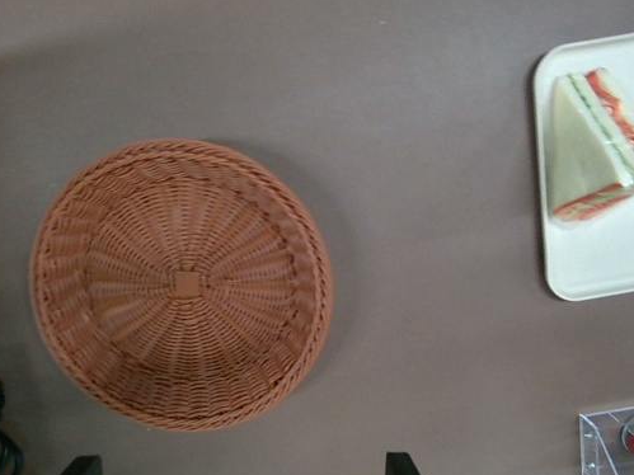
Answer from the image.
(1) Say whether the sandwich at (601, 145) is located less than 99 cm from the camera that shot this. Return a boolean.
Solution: True
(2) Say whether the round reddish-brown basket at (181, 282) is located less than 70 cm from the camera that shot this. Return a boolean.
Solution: True
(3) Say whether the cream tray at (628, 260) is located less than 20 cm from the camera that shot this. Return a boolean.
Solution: False
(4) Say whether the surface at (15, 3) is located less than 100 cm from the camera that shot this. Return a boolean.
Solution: True
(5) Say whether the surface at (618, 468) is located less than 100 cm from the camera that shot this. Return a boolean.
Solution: True
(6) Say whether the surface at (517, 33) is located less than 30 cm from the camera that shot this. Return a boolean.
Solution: False
